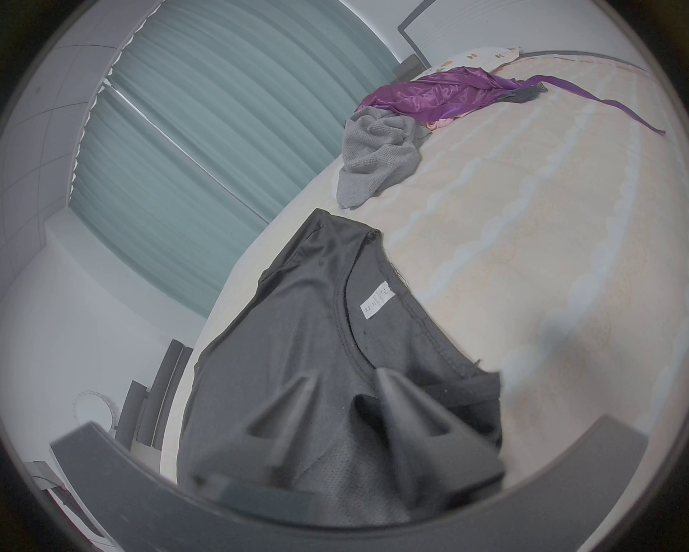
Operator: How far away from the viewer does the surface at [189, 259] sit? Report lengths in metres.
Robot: ~1.615 m.
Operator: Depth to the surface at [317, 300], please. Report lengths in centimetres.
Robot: ~21.5 cm.
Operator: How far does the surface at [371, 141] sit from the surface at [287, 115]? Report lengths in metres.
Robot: ~1.342 m.
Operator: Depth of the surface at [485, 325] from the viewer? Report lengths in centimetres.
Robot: ~9.0 cm.
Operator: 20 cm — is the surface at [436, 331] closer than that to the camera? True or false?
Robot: True.
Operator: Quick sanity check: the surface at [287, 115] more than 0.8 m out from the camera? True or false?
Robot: True.
